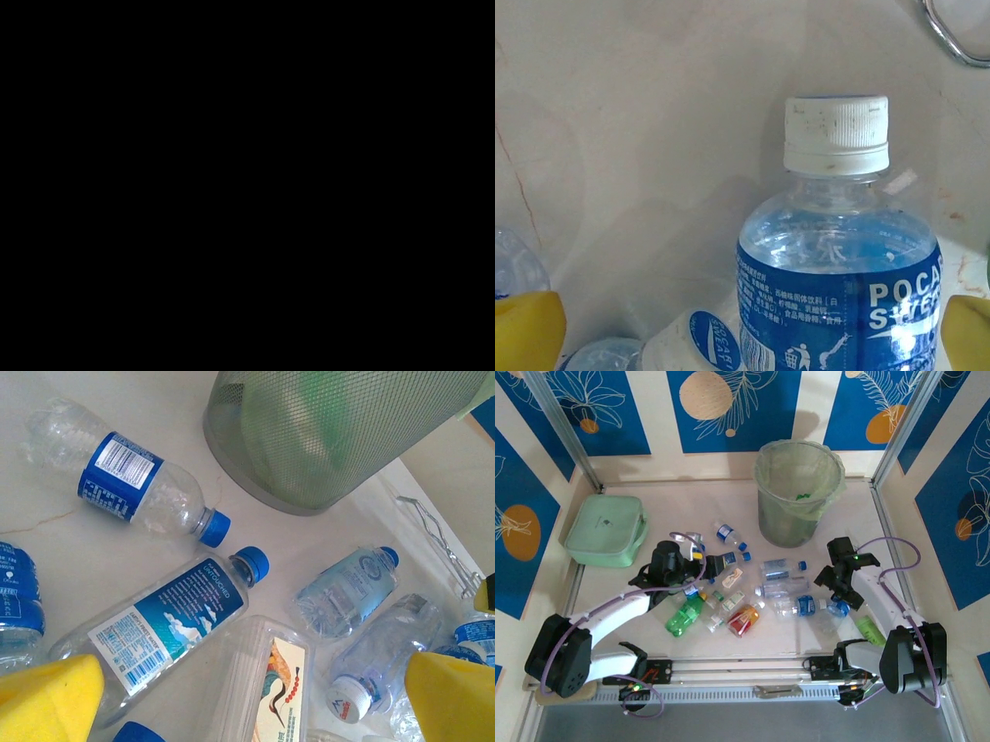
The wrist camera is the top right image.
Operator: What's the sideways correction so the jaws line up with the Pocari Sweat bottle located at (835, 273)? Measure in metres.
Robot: right: 0.021
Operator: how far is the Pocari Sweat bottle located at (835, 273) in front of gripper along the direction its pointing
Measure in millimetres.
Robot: 9
